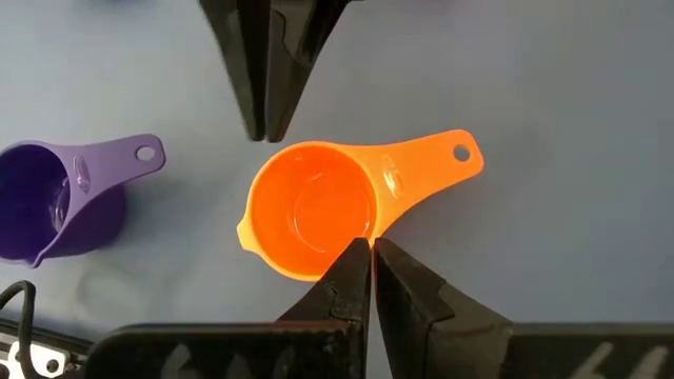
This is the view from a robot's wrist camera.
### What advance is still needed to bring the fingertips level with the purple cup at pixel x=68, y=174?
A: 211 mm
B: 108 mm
B

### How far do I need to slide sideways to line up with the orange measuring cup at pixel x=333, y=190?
15 mm left

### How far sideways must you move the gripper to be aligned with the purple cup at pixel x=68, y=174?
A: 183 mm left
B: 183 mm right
A

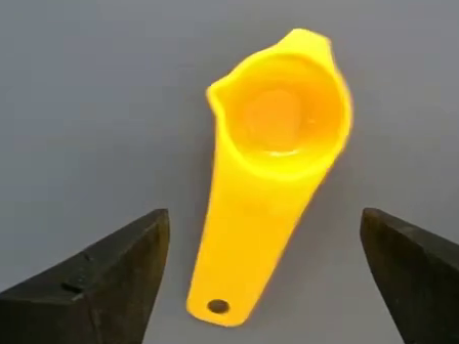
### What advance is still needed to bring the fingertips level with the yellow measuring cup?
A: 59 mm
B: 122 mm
A

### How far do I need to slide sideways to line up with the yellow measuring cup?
7 mm right

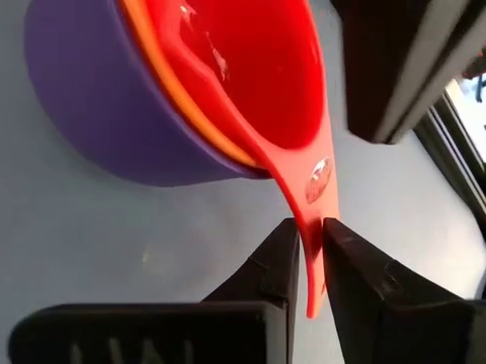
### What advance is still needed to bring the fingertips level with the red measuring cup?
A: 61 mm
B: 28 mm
B

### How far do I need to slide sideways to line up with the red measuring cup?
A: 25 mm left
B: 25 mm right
A

